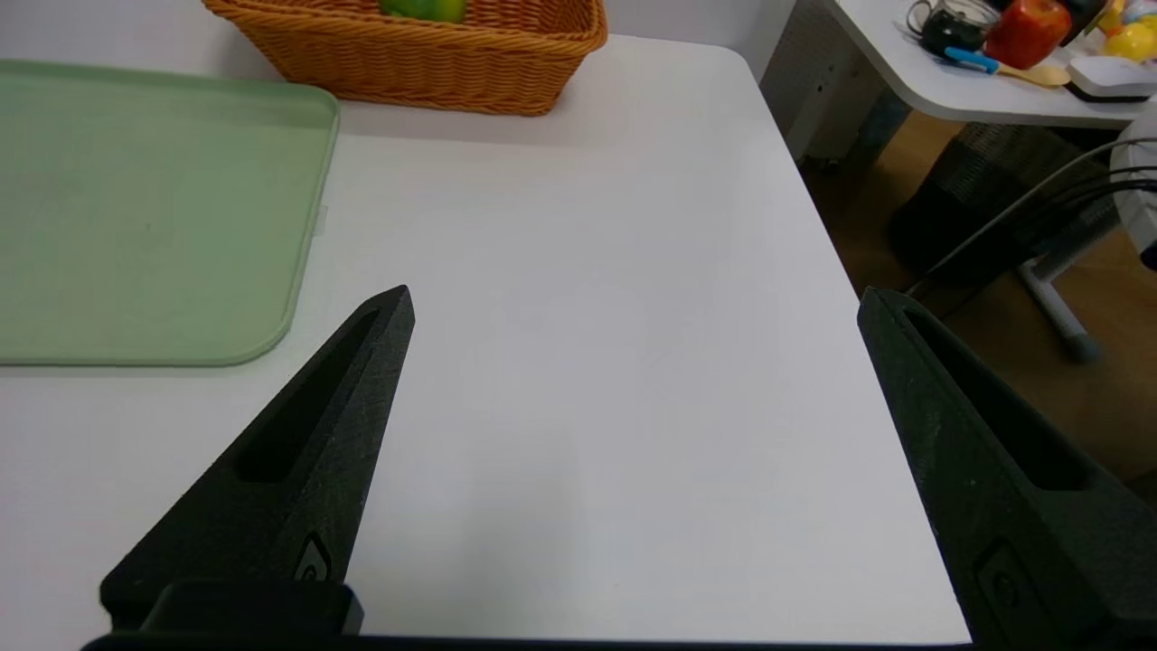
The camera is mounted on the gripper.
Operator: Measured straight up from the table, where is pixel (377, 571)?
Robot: 0.0 centimetres
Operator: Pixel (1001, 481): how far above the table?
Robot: 24.9 centimetres
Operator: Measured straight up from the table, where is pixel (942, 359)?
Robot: 24.2 centimetres
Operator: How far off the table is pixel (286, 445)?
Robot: 23.0 centimetres
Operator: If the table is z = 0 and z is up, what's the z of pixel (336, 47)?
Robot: 5.7 centimetres
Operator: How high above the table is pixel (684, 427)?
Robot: 0.0 centimetres
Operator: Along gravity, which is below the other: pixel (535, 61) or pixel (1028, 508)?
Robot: Pixel (535, 61)
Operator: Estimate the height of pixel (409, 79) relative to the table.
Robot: 3.0 centimetres
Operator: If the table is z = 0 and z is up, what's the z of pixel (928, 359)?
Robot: 24.3 centimetres
